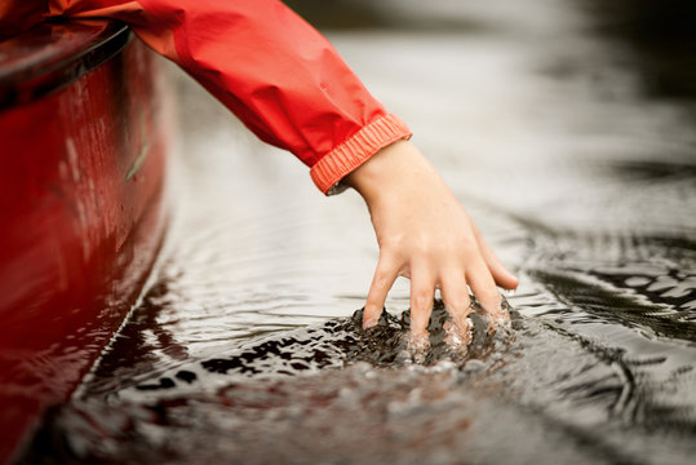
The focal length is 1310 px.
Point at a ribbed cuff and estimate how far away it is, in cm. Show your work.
Position in the image: (358, 150)
Edge pixels: (314, 181), (402, 120)
Span in pixels = sqrt((402 - 314)**2 + (181 - 120)**2) = 107 px
Actual span ~ 8.0 cm
Depth = focal length * actual span / span in pixels = 1310 * 8.0 / 107 = 97.9 cm
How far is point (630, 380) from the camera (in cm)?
95.3
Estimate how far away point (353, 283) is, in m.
1.223
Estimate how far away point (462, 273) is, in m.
0.973
